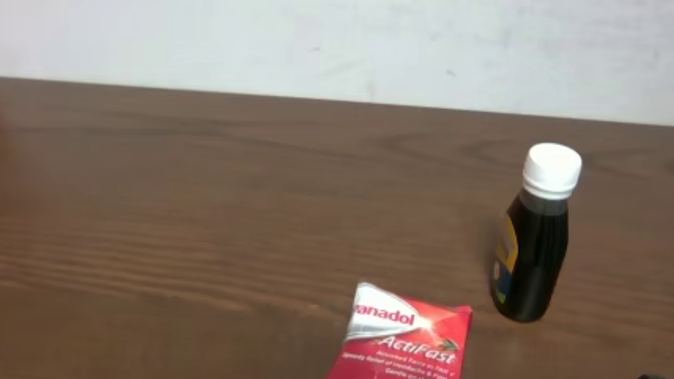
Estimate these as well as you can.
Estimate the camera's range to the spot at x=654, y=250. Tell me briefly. About 37.6 cm from the camera.
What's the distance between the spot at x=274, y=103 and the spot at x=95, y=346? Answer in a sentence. The distance is about 36.2 cm.
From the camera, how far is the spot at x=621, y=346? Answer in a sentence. I'd estimate 29.8 cm.
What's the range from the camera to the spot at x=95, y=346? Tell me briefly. 30.8 cm.
